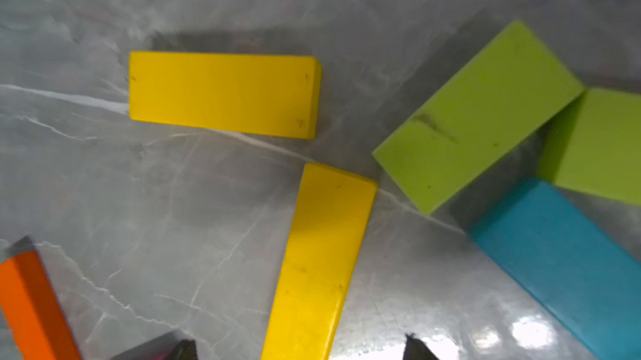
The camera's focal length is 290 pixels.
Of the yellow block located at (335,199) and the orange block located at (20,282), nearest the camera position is the yellow block.
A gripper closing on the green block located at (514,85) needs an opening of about 3.0 centimeters.
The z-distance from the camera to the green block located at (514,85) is 9.7 centimeters.
